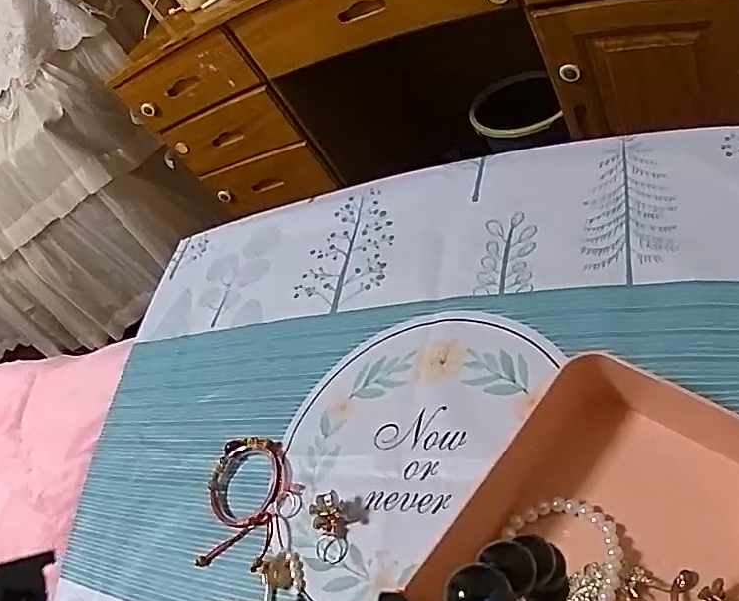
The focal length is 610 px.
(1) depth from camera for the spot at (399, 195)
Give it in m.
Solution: 0.49 m.
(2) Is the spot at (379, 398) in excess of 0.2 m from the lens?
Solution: Yes.
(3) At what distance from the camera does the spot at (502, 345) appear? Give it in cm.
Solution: 35 cm.
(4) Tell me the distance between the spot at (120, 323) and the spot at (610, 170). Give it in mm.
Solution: 1673 mm.
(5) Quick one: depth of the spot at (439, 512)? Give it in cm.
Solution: 31 cm.
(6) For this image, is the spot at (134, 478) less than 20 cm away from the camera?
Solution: No.
